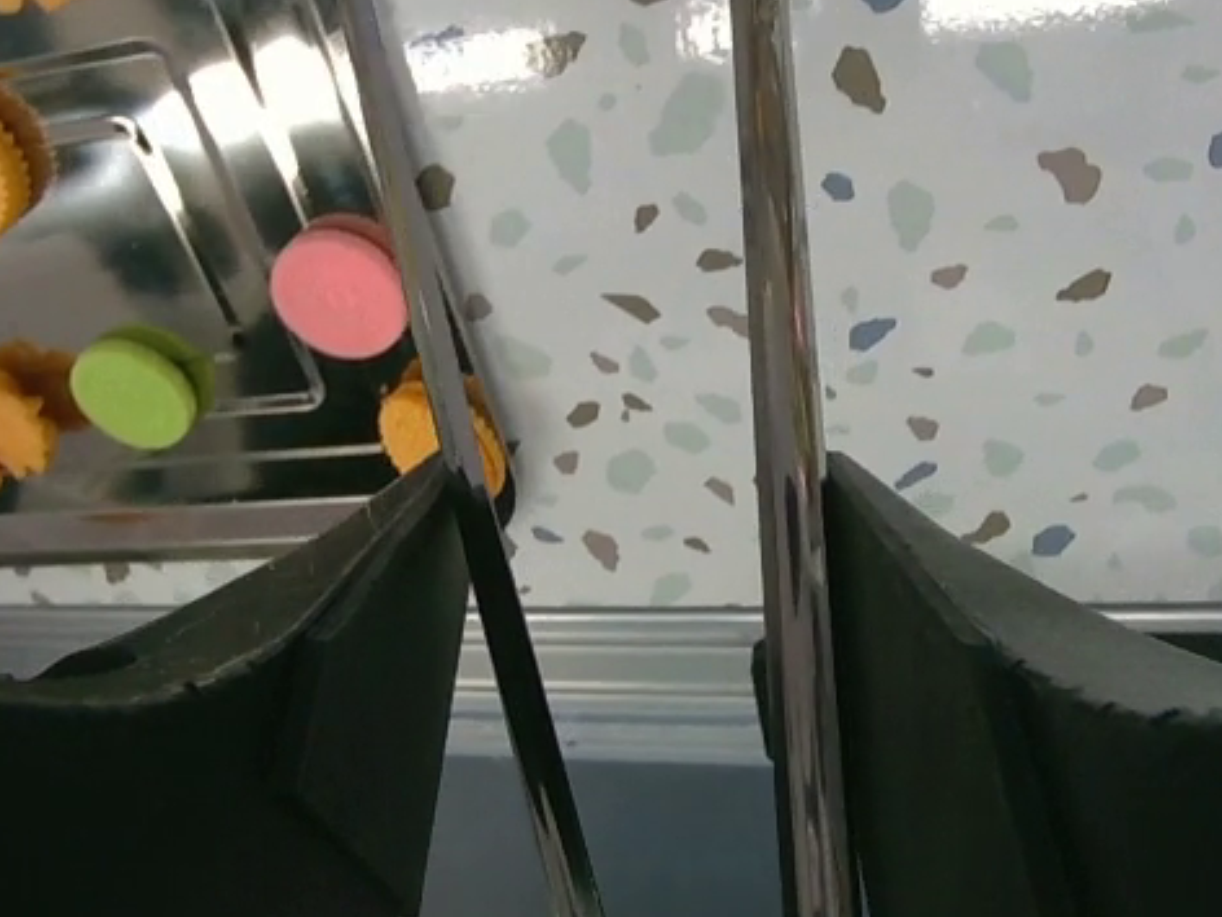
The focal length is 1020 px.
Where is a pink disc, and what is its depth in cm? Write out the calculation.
Location: (337, 294)
Endpoints: (289, 243), (392, 346)
Span in pixels = √((392 − 289)² + (346 − 243)²) = 146 px
Actual span ≈ 4.5 cm
Distance = focal length × actual span / span in pixels = 1020 × 4.5 / 146 = 31.4 cm
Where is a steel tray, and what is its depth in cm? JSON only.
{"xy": [190, 99], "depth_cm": 29.9}
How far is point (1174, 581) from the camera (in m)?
0.345
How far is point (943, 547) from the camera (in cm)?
10.2
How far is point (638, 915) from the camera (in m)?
0.508
